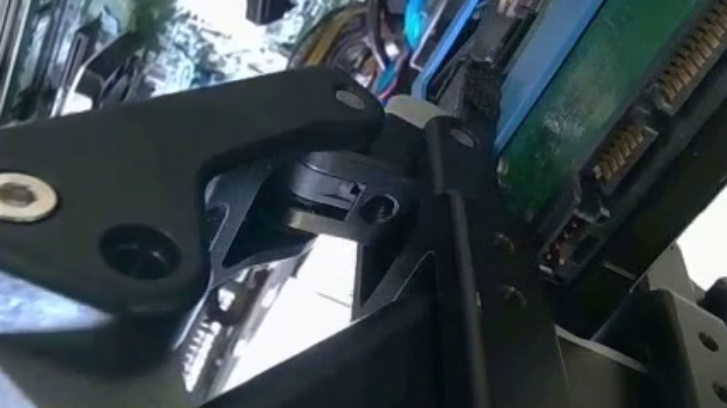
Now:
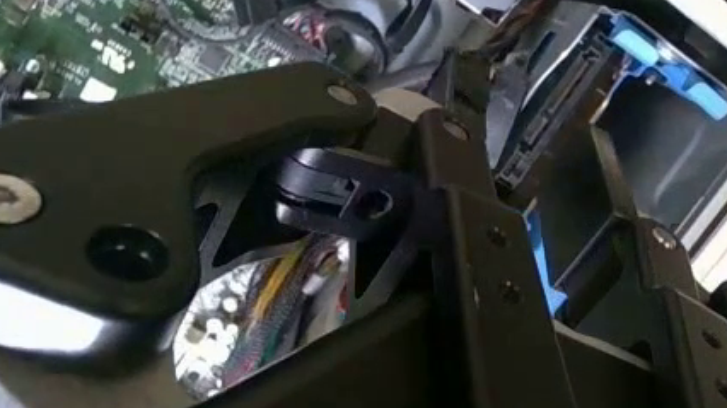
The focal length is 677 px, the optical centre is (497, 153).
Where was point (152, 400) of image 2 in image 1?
on the gripper
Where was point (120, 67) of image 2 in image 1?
out of view
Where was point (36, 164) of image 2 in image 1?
on the gripper
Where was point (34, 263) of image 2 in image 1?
on the gripper
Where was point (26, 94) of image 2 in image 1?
out of view
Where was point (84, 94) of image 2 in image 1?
out of view
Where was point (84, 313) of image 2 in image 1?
on the gripper
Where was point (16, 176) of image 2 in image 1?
on the gripper
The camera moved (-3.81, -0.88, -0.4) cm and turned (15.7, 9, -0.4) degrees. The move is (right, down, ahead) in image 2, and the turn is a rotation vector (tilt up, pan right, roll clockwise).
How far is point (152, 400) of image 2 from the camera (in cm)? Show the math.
Match in image 1: it moves with the camera, so can't triangulate
Depth ≈ 6.4 cm
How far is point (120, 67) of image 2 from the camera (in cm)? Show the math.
Match in image 1: out of view, so can't triangulate
Depth ≈ 32.2 cm
